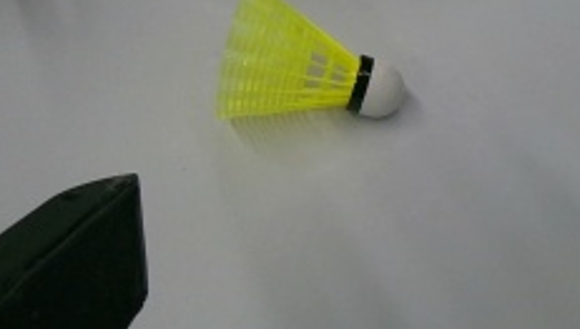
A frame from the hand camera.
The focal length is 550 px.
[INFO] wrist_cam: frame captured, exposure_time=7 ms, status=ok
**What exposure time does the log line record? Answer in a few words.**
7 ms

**How far off is the spot at <207, 312> from whoever took this picture?**
Close to 0.214 m.

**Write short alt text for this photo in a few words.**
Yellow shuttlecock on a pale surface

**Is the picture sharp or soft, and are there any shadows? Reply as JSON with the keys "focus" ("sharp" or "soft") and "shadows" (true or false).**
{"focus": "soft", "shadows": true}

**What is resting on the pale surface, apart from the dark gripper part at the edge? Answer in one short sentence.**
A yellow shuttlecock is lying on the pale surface.

**Depth reading at the spot at <41, 134>?**
Estimated at 0.278 m.

